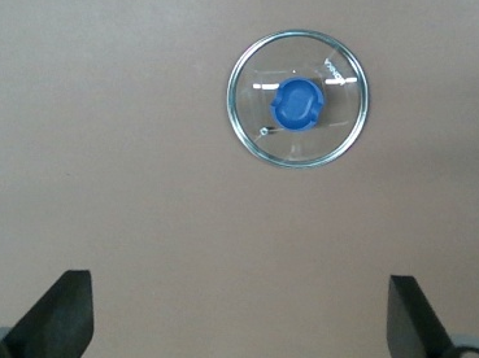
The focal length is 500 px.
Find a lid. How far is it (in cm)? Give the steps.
Position in the image: (297, 100)
Opposite edges: (227, 98), (368, 98)
Size in the image = 368 − 227 = 141 px
True size ≈ 17.4 cm
Distance = focal length × true size / size in the image = 500 × 17.4 / 141 = 61.7 cm
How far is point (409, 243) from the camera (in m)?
0.644
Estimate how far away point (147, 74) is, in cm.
63.5
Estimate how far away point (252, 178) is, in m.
0.646
